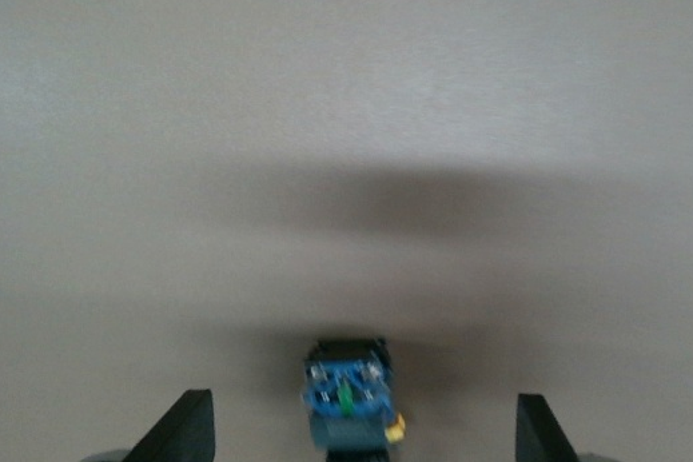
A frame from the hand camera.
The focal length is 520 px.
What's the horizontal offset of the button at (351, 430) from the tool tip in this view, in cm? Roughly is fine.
Left by 1 centimeter.

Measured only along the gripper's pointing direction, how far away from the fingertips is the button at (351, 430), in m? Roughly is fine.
0.05 meters.

